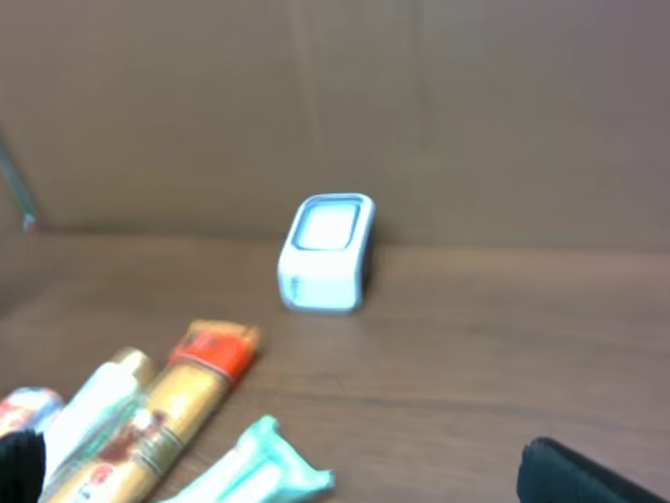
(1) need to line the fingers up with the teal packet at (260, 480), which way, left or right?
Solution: I'm going with left.
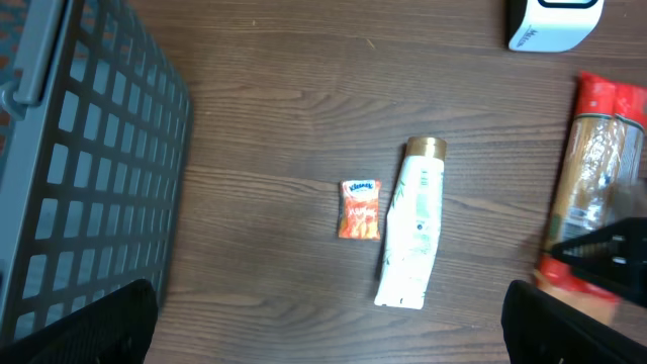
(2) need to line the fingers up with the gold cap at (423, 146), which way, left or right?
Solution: I'm going with right.
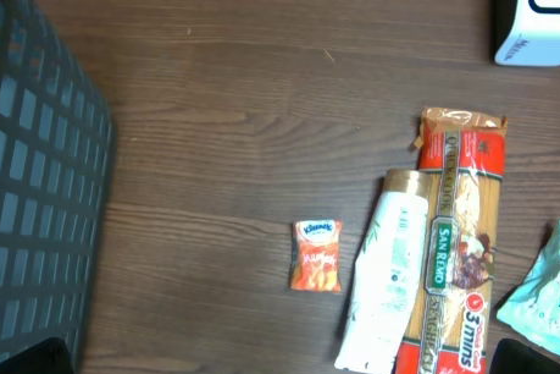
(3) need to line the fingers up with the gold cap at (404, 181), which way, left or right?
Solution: I'm going with right.
